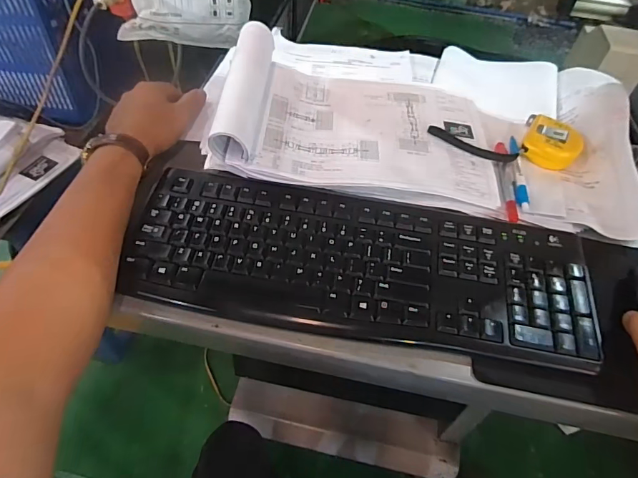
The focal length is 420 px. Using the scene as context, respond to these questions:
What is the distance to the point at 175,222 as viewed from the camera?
1.360 feet

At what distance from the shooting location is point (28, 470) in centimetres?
29.3

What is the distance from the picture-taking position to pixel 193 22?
69.8cm

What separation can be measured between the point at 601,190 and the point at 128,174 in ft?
1.694

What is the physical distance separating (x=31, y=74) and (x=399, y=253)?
0.926 m

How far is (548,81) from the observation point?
60.0cm

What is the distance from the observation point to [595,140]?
512 millimetres

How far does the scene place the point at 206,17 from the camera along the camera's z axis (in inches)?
27.70

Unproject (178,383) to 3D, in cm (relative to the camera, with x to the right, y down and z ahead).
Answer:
(-44.5, 45.9, 133.2)

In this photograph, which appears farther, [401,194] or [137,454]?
[137,454]

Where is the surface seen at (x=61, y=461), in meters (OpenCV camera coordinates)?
(-0.687, 0.595, 1.123)

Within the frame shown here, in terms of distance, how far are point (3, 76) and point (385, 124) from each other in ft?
2.985

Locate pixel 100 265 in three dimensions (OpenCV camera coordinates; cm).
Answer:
(-18.8, 2.2, 36.2)

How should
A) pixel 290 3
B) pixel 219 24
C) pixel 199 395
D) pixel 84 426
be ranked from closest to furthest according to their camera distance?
1. pixel 219 24
2. pixel 84 426
3. pixel 199 395
4. pixel 290 3

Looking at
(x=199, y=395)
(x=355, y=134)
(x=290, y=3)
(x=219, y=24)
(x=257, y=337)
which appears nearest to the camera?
(x=257, y=337)

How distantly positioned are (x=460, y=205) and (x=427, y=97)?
0.178 metres

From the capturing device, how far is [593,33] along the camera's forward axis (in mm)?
1396

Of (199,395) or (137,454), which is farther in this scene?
(199,395)

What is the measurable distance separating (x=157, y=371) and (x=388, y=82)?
1.146 m

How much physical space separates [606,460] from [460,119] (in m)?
1.308

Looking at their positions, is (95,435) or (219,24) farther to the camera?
(95,435)

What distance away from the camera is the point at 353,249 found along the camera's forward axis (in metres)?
0.406

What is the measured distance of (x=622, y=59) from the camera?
1.228 m
